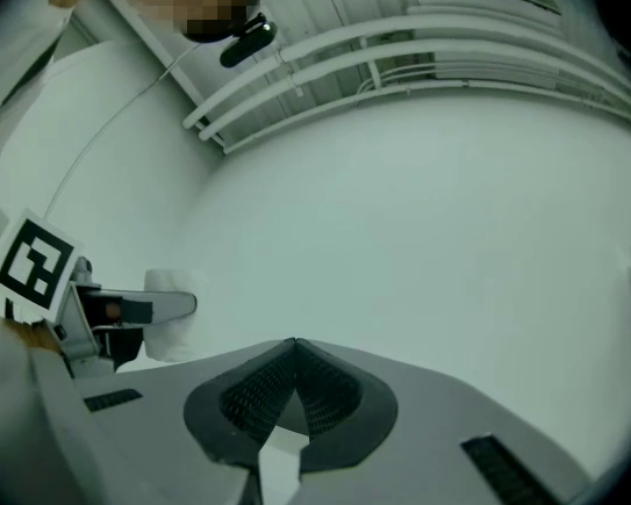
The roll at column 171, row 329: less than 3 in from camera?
No.
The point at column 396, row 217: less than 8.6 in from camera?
No.
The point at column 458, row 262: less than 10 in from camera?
No.
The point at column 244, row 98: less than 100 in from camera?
Yes.
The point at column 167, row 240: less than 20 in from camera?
No.
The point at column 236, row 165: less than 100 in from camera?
Yes.
